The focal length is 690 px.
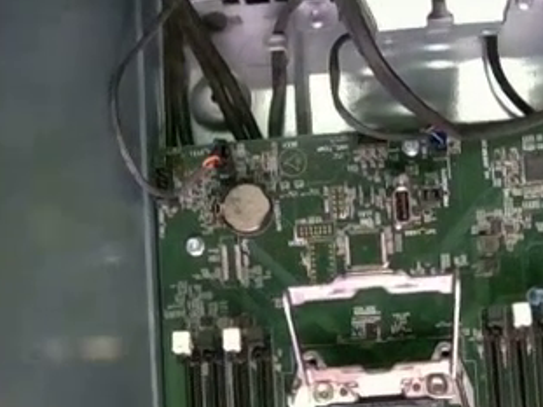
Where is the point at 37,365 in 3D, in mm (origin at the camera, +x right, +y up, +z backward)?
(-66, -46, -198)

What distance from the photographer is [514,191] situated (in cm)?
28.1

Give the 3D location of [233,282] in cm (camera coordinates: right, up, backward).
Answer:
(-1.6, -3.4, -29.5)

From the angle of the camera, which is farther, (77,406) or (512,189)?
(512,189)

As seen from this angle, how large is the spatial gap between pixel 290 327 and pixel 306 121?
0.313 ft

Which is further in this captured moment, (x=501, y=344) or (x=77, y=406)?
(x=501, y=344)

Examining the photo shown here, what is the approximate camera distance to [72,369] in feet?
0.716

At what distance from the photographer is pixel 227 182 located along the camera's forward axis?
30.2 centimetres

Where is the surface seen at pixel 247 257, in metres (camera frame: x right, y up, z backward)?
(-0.010, -0.023, -0.296)

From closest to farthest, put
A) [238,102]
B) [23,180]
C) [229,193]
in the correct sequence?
[23,180]
[229,193]
[238,102]

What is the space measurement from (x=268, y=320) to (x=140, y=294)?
0.053 meters

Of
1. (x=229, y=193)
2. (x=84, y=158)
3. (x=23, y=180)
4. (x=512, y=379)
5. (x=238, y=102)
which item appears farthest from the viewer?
(x=238, y=102)

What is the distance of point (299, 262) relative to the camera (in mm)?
292

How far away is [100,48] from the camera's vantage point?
26.9cm

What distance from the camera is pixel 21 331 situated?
0.192 metres

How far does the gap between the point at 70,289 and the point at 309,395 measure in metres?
0.109

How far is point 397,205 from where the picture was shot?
0.273m

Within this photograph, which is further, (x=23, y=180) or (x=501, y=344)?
(x=501, y=344)

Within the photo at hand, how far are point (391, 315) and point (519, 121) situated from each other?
0.096m

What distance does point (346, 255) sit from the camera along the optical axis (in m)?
0.289

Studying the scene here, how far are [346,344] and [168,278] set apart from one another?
0.267ft

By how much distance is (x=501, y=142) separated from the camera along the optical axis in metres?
0.286

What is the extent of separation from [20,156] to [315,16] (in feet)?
0.536
